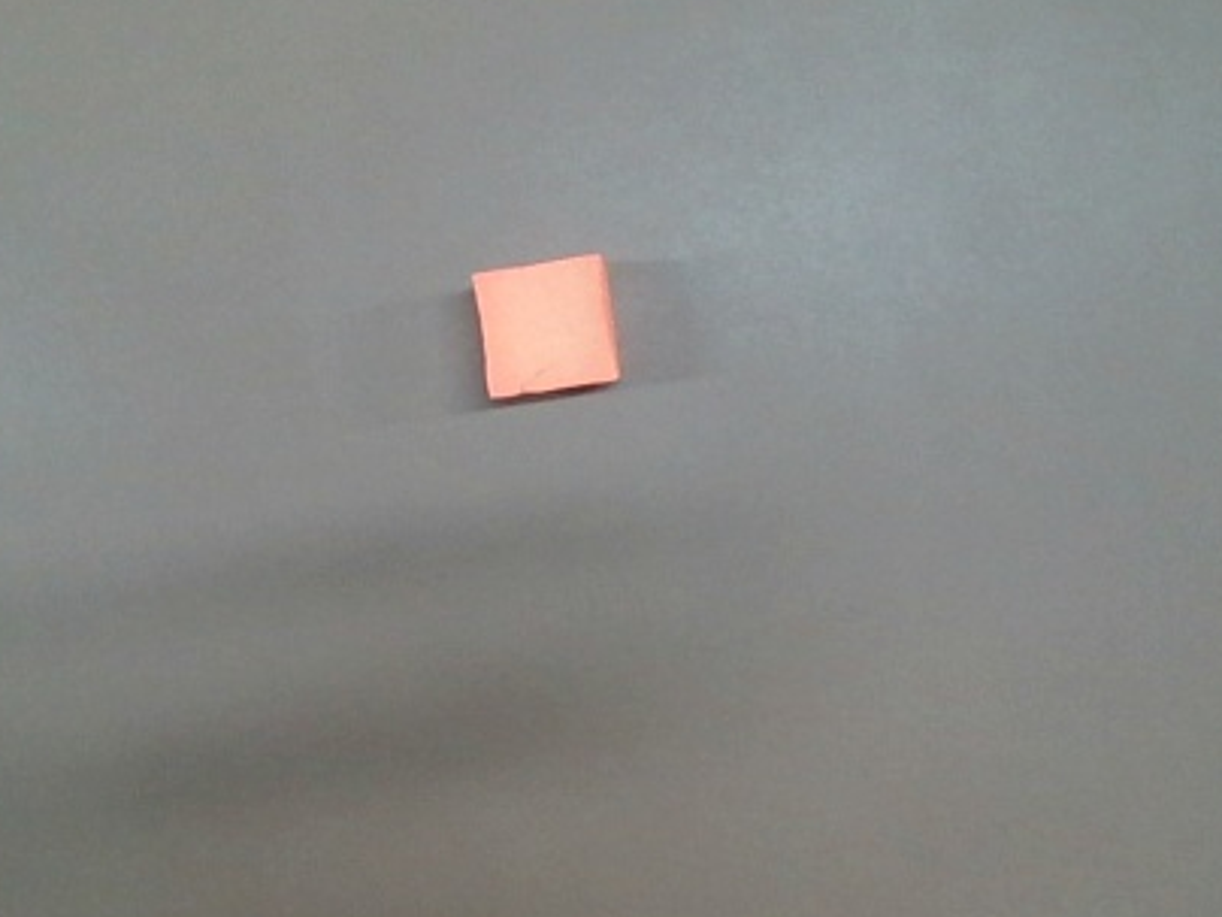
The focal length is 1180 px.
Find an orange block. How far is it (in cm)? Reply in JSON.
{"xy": [545, 313], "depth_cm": 56.2}
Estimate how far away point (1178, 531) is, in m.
0.613
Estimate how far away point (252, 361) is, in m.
0.621
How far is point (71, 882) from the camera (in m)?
0.659
